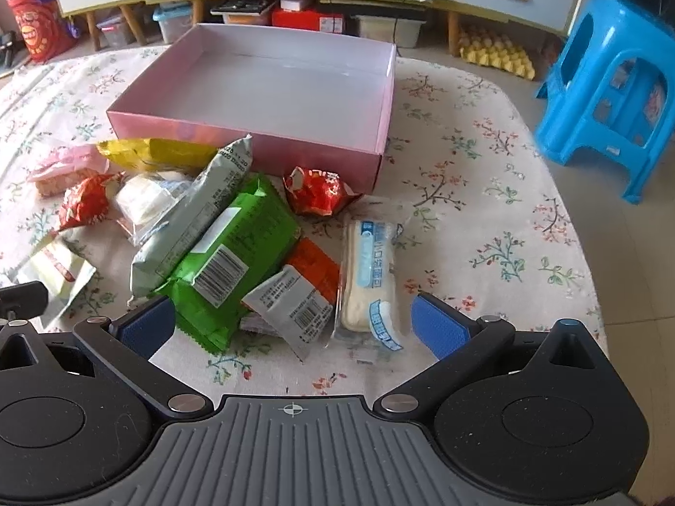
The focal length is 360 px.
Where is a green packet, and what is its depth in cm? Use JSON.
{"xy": [235, 259], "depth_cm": 22.9}
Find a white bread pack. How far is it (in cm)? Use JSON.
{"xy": [369, 283], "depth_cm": 25.1}
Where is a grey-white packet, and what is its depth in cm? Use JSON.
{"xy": [301, 307], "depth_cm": 23.6}
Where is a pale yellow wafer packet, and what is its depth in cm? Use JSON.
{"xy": [56, 271], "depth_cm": 25.4}
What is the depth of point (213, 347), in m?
0.225
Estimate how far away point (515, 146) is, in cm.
35.8
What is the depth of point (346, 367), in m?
0.232
